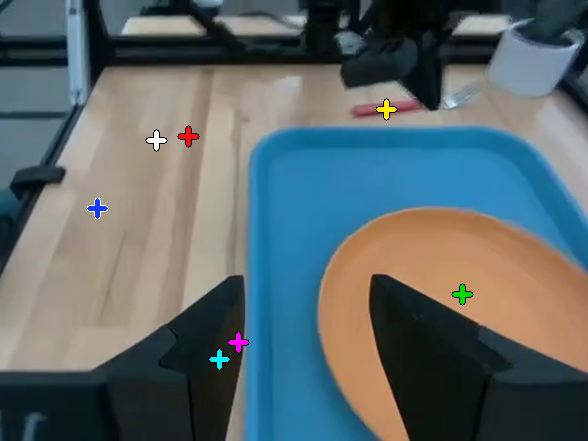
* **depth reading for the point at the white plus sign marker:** 50 cm.
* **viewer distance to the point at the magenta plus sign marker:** 9 cm.
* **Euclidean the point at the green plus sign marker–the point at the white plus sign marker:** 39 cm.
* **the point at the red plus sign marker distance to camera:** 50 cm.
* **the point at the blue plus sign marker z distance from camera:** 42 cm.
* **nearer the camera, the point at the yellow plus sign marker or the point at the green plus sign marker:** The point at the green plus sign marker.
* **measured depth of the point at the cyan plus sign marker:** 7 cm.
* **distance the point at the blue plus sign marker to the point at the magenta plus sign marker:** 38 cm.
